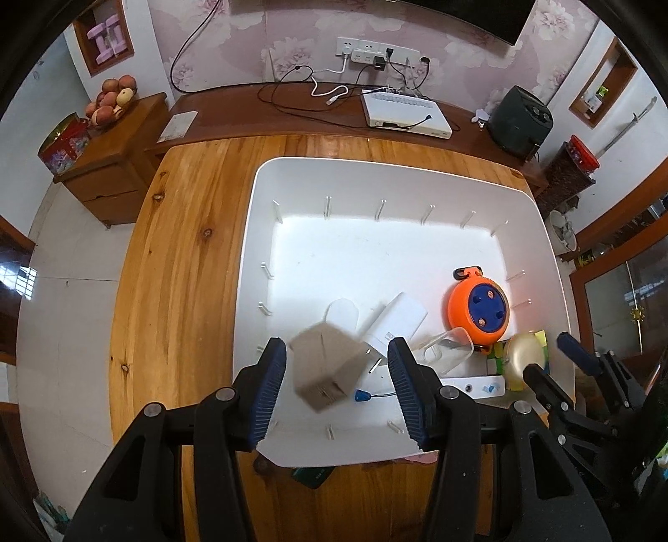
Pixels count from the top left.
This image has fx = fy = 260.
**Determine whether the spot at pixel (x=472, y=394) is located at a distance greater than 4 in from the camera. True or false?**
true

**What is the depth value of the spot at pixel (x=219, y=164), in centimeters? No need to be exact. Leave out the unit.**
30

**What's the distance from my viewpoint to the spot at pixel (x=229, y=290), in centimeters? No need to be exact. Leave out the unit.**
25

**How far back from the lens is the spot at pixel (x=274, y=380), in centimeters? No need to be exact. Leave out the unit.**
10

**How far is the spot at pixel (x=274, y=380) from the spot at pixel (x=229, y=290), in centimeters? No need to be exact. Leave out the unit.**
17

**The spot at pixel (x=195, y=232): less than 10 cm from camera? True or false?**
false

